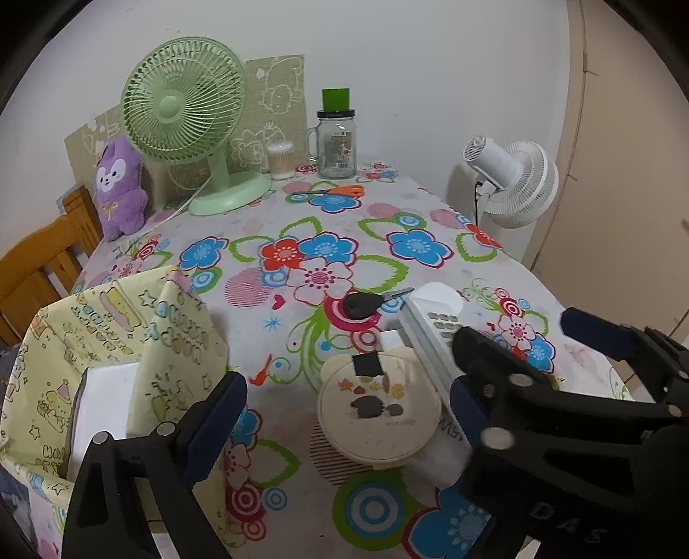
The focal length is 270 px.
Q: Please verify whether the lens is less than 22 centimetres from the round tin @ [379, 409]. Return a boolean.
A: True
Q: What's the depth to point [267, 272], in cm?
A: Approx. 28.7 centimetres.
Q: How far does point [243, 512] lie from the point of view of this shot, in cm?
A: Approx. 12.2 centimetres.
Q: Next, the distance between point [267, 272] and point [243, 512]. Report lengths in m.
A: Approx. 0.238 metres.
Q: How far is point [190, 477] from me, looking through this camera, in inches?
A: Approx. 2.3 inches.
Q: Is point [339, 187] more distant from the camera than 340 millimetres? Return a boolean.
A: True
